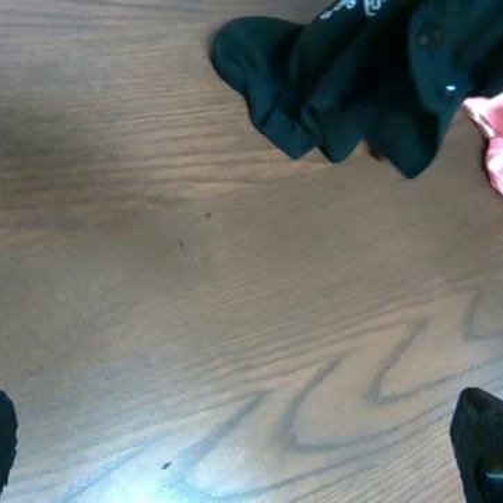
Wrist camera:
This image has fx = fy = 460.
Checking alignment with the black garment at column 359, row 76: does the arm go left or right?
Right.

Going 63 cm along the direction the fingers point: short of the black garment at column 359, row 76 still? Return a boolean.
False

